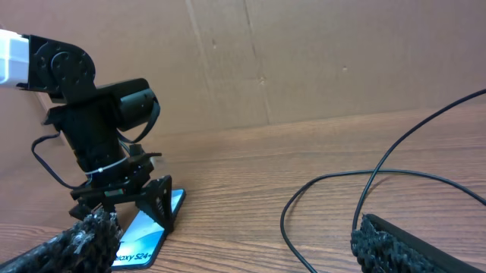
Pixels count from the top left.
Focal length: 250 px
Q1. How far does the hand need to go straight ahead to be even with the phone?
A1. Around 8 in.

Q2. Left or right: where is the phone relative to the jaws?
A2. Left.

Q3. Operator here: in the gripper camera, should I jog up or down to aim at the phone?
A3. Down.

